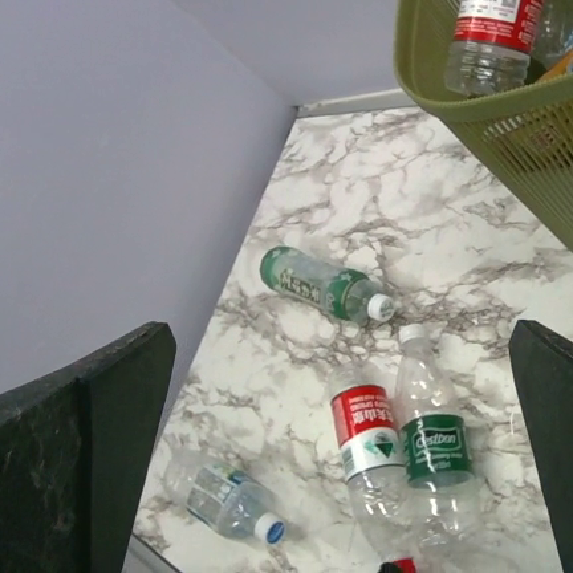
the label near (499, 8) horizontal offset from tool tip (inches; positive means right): 4.3
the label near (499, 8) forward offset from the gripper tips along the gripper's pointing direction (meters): 0.329
